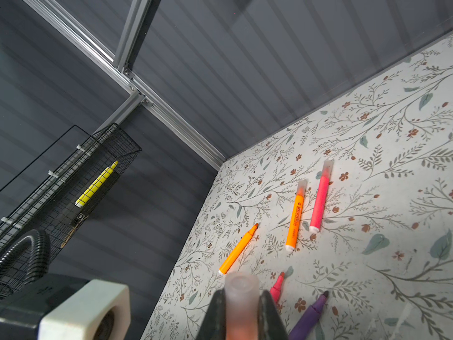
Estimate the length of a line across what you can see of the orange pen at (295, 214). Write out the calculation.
Actual size ≈ 13.3 cm
Edges: (289, 251), (302, 179)
Apparent size = √((302 − 289)² + (251 − 179)²) = 73 px
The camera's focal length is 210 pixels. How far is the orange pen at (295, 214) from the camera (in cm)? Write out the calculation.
Depth = focal length × actual size / apparent size = 210 × 13.3 / 73 = 38.3 cm
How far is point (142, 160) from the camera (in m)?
0.696
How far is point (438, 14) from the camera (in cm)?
37.8
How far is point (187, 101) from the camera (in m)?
0.729
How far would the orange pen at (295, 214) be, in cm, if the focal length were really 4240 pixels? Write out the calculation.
Depth = focal length × actual size / apparent size = 4240 × 13.3 / 73 = 772.5 cm
